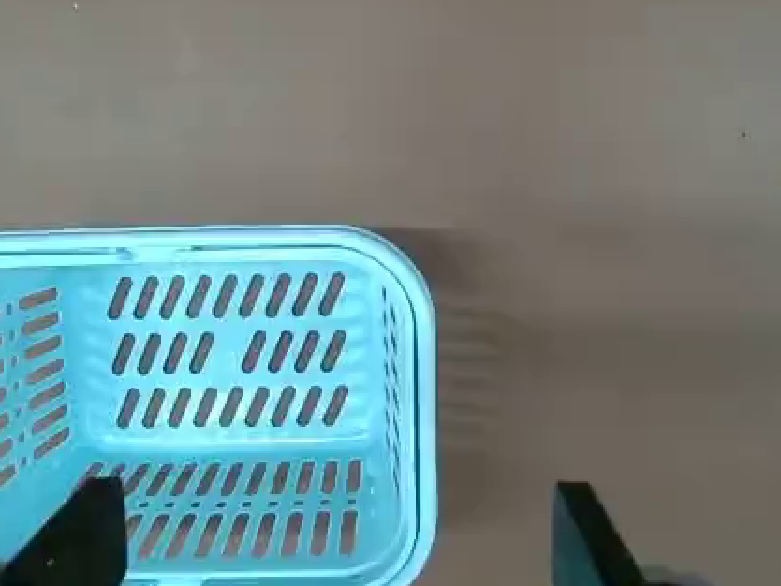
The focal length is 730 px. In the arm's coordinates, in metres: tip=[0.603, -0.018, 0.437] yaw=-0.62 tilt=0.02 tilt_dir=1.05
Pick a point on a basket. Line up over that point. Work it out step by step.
Basket: at (407, 360)
Spot straight below the gripper: (381, 264)
Error right in the picture: about 0.018 m
Error up in the picture: about -0.039 m
Picture right, in the arm's axes = (cos(yaw), sin(yaw)) = (cos(-0.62), sin(-0.62)) = (0.814, -0.581)
Picture up, in the arm's axes = (-sin(yaw), cos(yaw)) = (0.581, 0.814)
Move = error right * picture right + error up * picture up = 0.018 * (0.814, -0.581) + (-0.039) * (0.581, 0.814) = (-0.008, -0.042) m
New position = tip + move = (0.603, -0.018) + (-0.008, -0.042) = (0.595, -0.060) m
Distance to move = sqrt((-0.008)^2 + (-0.042)^2) = 0.043 m
Lined up before moving (within 0.02 m)? 0.043 >= 0.02, so no
